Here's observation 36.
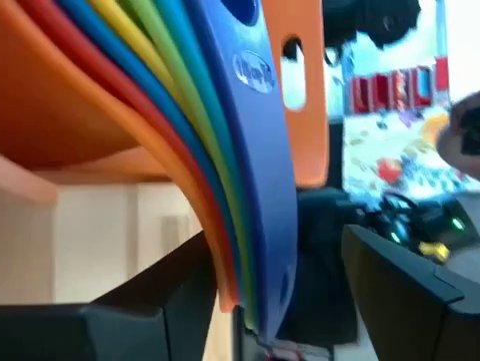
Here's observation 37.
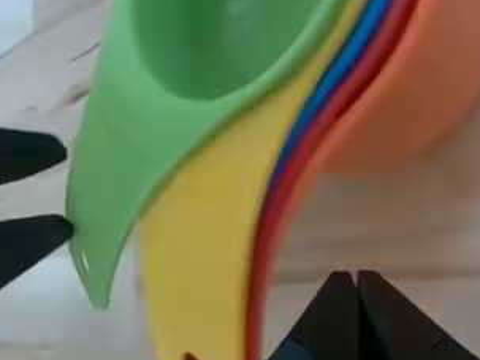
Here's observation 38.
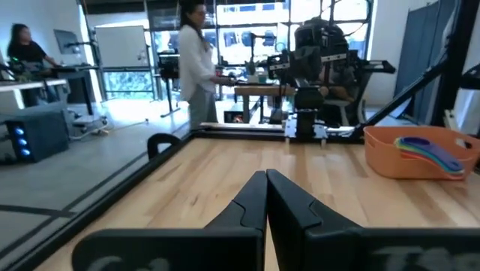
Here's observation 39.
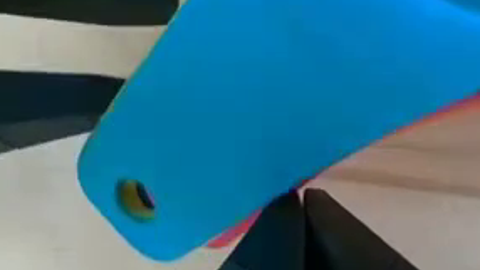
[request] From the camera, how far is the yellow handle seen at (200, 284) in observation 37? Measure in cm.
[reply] The depth of the yellow handle seen at (200, 284) in observation 37 is 11.1cm.
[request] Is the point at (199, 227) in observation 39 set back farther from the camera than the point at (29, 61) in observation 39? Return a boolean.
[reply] False
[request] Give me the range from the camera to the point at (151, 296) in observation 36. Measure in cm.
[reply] The distance from the camera to the point at (151, 296) in observation 36 is 6.2cm.
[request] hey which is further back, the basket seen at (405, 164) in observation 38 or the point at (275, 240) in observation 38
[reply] Between the basket seen at (405, 164) in observation 38 and the point at (275, 240) in observation 38, the more distant from the lens is the basket seen at (405, 164) in observation 38.
